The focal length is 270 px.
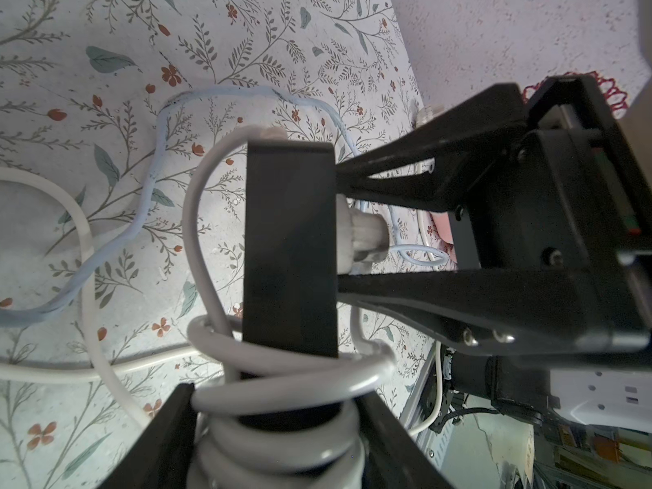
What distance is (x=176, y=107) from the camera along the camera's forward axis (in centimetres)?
20.1

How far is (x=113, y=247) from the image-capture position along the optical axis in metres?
0.163

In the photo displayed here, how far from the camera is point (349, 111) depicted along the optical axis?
360 millimetres

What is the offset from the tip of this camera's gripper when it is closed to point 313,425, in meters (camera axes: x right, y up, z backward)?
(0.012, 0.004, 0.020)

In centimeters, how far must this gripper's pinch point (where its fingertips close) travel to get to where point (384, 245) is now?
6.9

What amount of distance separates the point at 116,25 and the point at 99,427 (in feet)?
0.850

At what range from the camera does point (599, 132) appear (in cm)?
11.1

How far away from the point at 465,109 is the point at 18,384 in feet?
0.848

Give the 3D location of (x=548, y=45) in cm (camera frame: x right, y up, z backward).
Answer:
(35.7, 30.7, -51.5)

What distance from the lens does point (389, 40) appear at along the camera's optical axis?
0.449m

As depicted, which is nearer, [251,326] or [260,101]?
[251,326]

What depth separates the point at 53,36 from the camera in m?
0.148

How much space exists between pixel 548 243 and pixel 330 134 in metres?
0.261

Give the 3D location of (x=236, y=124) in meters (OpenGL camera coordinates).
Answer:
(-0.083, 0.103, -0.239)

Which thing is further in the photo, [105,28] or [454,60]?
[454,60]

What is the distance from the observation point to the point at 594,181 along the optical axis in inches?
4.14

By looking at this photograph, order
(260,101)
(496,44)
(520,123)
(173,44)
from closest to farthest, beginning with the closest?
(520,123)
(173,44)
(260,101)
(496,44)

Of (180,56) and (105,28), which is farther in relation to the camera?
(180,56)

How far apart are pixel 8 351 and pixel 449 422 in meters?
0.555

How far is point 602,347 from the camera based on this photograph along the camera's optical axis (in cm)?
9.2

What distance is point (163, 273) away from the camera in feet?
0.606

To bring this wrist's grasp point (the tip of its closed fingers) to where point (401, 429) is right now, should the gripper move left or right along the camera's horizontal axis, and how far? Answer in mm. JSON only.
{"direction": "right", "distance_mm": 35}

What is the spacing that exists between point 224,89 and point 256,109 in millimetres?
34

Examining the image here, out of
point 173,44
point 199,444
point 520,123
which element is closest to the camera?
point 199,444

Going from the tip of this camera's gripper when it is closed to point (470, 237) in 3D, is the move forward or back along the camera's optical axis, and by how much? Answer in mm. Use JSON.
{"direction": "forward", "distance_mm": 60}

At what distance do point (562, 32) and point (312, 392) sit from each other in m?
0.667

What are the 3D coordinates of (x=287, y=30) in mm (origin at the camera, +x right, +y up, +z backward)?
(-44, 219, -295)
